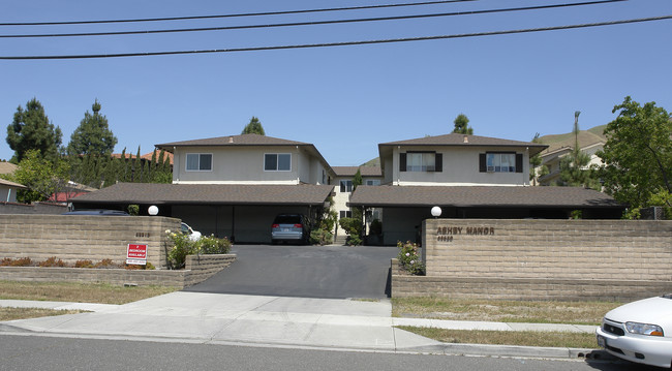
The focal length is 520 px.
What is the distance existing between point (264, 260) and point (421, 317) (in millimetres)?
9667

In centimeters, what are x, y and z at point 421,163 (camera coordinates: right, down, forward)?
(540, -137, 3266)

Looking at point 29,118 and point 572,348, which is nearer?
point 572,348

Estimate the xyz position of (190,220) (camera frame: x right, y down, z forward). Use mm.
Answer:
(-9223, 2232, 32781)

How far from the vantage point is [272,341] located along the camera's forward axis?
30.2ft

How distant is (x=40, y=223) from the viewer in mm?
16391

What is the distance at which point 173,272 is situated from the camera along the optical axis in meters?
15.0

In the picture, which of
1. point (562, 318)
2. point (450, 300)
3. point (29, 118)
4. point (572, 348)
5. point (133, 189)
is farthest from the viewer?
point (29, 118)

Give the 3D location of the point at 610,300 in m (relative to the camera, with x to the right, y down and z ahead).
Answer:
(7.19, 3.01, 13.53)

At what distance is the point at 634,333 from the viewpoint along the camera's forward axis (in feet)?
24.3

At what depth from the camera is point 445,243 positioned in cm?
1453

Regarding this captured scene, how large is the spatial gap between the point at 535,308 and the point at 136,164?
56.0 metres

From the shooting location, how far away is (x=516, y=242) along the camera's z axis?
14.3m

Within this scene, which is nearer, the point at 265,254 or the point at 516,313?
the point at 516,313

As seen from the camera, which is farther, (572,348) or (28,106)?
(28,106)

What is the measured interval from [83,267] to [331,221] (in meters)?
19.2

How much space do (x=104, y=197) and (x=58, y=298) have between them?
19074 millimetres

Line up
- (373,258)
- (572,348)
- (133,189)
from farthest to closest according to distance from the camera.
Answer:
1. (133,189)
2. (373,258)
3. (572,348)

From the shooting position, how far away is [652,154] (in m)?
23.2

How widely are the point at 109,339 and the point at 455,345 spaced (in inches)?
237

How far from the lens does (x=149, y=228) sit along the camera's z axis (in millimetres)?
15773

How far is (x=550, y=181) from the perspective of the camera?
53.1 m

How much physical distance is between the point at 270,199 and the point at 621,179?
17918 millimetres
